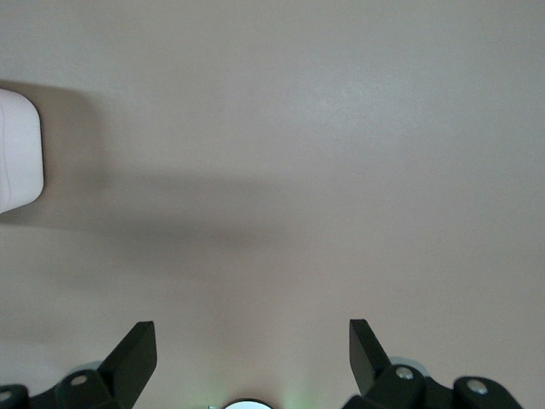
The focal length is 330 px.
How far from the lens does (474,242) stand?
1.934ft

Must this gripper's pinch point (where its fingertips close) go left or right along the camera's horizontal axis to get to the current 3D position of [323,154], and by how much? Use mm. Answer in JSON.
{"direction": "right", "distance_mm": 95}

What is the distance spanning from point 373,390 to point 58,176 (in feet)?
2.201

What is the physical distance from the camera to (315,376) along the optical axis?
66.6 centimetres

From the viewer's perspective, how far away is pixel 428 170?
1.861 feet

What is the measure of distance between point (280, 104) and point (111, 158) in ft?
1.040

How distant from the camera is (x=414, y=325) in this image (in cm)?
63.0

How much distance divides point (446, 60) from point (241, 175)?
0.387 metres

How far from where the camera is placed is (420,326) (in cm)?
63.0

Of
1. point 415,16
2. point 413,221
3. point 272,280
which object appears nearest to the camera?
point 415,16

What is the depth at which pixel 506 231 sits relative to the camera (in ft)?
1.909

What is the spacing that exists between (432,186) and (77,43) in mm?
652

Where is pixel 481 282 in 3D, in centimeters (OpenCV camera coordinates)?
(38.3, 14.2, 60.5)

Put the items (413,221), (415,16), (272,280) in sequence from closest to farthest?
(415,16) < (413,221) < (272,280)

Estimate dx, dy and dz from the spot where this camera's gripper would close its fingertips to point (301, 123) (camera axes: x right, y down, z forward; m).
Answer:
(0.056, -0.199, 0.397)

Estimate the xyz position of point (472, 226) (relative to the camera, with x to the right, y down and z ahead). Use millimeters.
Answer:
(352, 36, 583)

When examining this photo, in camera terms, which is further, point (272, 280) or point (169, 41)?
point (272, 280)

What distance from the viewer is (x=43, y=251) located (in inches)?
25.03

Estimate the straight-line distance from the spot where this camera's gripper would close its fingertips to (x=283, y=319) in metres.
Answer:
0.505

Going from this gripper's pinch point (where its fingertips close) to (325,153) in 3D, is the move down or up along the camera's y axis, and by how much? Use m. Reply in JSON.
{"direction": "up", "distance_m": 0.150}

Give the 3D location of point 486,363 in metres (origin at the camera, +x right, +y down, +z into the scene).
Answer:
(0.415, 0.308, 0.638)

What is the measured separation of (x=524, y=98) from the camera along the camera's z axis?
0.534 m

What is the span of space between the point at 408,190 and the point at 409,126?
109 millimetres

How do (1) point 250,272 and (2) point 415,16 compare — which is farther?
(1) point 250,272

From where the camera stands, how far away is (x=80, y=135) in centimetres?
58.3

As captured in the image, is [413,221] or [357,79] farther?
[413,221]

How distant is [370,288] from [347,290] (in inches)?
1.63
